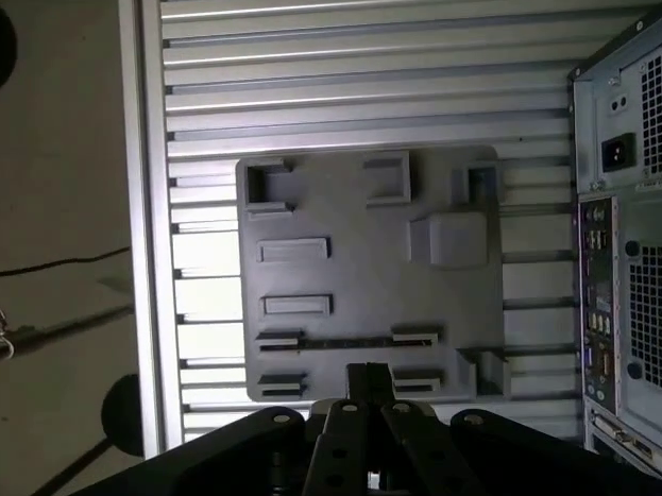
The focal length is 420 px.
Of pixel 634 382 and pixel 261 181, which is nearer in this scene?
pixel 634 382

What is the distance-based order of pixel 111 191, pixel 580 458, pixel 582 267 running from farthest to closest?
1. pixel 111 191
2. pixel 582 267
3. pixel 580 458

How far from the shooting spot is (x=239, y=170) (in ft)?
1.082

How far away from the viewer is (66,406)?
1.190 metres

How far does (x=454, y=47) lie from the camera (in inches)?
13.74

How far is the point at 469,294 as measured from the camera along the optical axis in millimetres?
346

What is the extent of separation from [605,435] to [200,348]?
12.92 inches

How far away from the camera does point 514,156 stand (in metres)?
0.348

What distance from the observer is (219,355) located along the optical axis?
363 mm

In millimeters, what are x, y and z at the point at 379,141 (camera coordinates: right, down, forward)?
(41, -89, 353)

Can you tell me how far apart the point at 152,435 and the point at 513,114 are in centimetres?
41.5

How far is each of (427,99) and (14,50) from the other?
4.392 ft

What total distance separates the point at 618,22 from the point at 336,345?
1.156 feet

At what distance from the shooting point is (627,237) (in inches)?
10.96

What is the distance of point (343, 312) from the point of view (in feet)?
1.145

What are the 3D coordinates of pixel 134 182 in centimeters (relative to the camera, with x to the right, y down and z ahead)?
(-17.1, -5.7, 36.4)

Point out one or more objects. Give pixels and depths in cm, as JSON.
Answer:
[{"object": "ribbed metal table", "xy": [365, 66], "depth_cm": 35.3}, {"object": "ram", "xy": [345, 340], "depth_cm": 35.0}, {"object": "grey fixture plate", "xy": [354, 272], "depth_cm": 34.8}]

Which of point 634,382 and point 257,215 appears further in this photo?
point 257,215
